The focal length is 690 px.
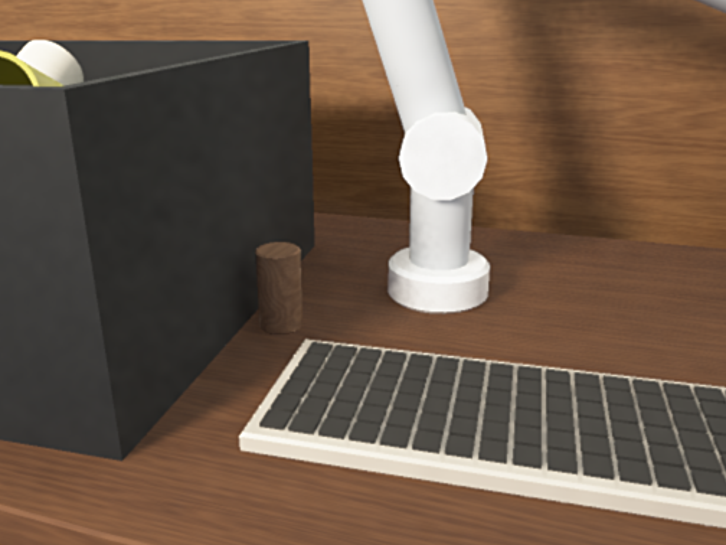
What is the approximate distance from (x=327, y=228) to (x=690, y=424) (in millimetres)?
497

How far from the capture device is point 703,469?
38.5cm

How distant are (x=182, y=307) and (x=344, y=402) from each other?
132 mm

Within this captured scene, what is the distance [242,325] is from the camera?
1.912ft

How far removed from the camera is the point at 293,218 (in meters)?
0.690

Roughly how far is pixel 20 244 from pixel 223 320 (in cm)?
19.7

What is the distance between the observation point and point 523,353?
0.540 meters

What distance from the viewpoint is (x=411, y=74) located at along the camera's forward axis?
551 millimetres

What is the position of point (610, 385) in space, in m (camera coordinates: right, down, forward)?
(0.165, 0.075, 0.464)

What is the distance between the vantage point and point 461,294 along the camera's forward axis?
59.9cm

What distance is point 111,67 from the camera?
0.741 m

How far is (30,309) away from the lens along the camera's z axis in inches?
15.19

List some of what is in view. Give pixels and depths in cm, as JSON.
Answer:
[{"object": "keyboard", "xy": [602, 441], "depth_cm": 40.6}, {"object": "cylinder", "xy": [280, 287], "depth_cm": 55.2}]

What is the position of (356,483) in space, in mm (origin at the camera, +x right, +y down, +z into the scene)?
(-4, 121, 395)
